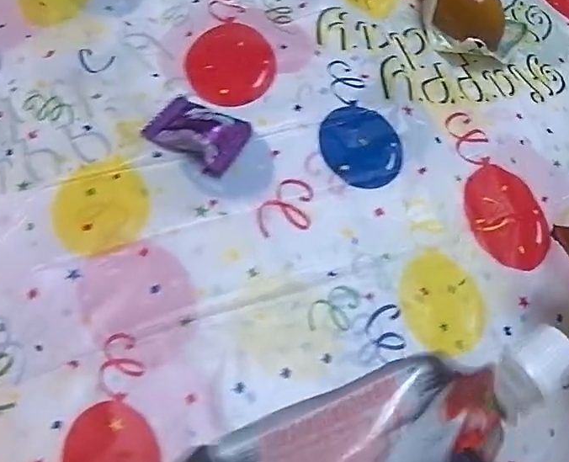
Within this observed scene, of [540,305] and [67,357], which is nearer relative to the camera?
[67,357]

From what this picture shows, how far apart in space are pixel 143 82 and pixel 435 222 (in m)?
0.15

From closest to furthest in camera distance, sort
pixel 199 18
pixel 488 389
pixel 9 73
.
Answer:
pixel 488 389
pixel 9 73
pixel 199 18

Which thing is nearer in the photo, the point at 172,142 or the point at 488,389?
the point at 488,389

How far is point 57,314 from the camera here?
0.732 ft

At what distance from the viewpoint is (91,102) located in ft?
0.89

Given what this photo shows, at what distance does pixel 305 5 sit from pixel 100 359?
209mm

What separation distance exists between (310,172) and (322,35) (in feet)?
0.28

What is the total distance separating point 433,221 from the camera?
0.27 meters

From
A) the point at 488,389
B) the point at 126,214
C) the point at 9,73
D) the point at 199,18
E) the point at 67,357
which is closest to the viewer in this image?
the point at 488,389

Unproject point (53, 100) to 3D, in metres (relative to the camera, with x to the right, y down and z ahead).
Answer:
(-0.106, -0.061, 0.271)

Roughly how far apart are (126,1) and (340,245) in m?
0.17

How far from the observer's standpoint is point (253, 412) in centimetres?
21.6

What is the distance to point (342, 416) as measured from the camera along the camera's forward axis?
0.14 meters

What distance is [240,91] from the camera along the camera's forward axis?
28.6cm

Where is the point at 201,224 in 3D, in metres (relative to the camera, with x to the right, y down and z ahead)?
(-0.033, -0.003, 0.250)

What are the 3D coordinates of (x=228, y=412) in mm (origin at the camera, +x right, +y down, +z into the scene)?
(-20, 64, 215)

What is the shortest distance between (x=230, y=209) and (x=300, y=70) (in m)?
0.09

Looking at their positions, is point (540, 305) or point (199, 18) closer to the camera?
point (540, 305)

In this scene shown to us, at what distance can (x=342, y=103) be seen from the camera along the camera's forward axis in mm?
290

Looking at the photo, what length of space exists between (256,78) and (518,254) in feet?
0.47

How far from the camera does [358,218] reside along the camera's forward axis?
0.26 metres

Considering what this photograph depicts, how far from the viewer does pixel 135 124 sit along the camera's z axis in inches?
10.57
